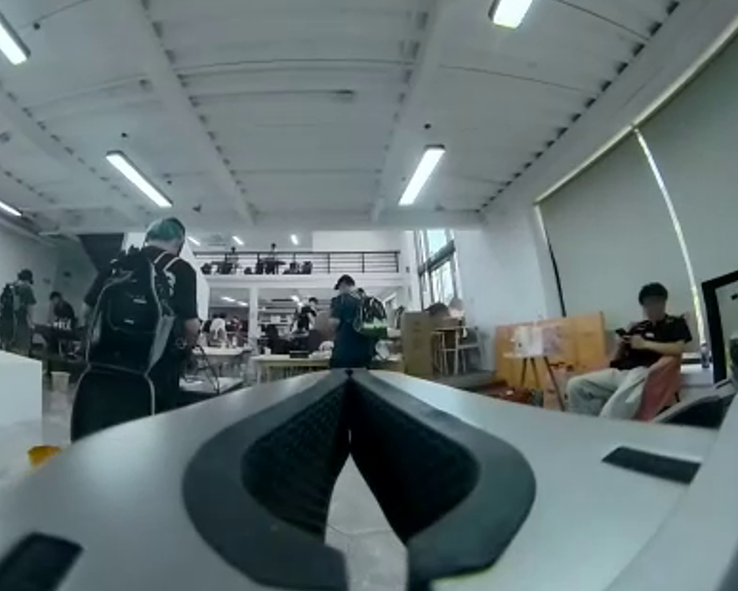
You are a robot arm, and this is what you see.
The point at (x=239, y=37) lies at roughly 4.2 ft from the camera.
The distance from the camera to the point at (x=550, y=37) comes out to 4.5 ft.
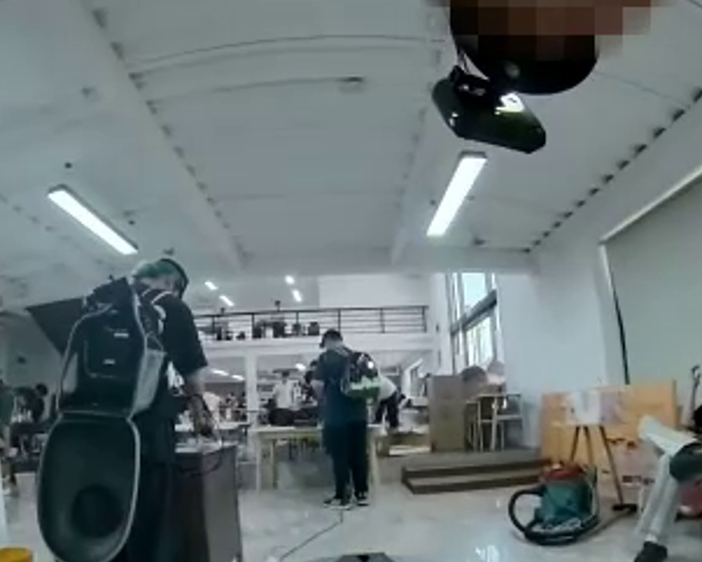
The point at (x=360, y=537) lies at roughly 6.3 ft from the camera.
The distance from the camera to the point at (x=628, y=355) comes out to 9.7 ft.
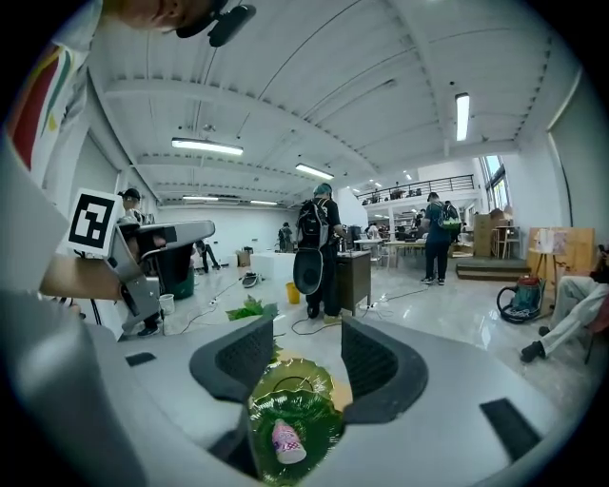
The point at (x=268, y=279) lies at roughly 11.4 ft from the camera.
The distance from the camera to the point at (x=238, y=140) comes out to 7.1 ft.
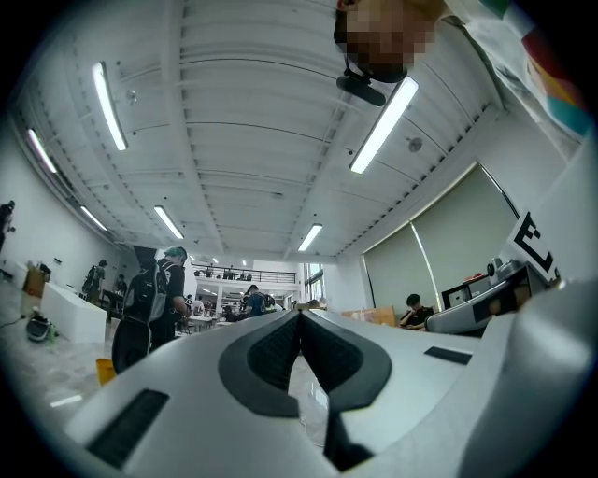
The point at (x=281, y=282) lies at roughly 16.2 ft from the camera.
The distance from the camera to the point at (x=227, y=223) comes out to 9.8 ft.
